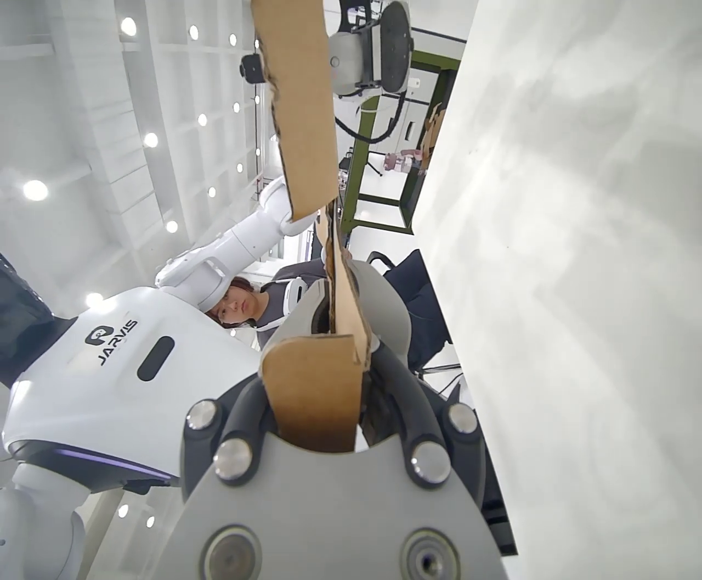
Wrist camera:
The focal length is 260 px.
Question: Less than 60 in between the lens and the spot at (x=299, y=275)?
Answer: yes

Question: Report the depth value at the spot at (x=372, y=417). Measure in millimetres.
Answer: 86

